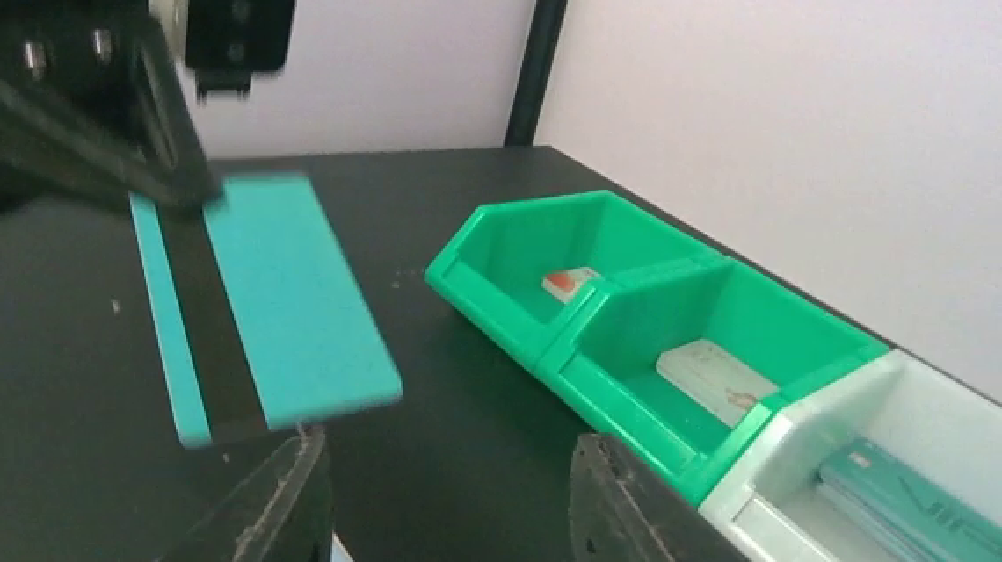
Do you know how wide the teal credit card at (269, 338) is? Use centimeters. roughly 5.1 centimeters
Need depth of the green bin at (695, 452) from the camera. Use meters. roughly 0.350 meters
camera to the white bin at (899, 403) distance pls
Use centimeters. roughly 40.9 centimeters
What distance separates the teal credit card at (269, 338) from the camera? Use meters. roughly 0.169 meters
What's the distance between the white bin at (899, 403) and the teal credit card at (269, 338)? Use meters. roughly 0.407 meters
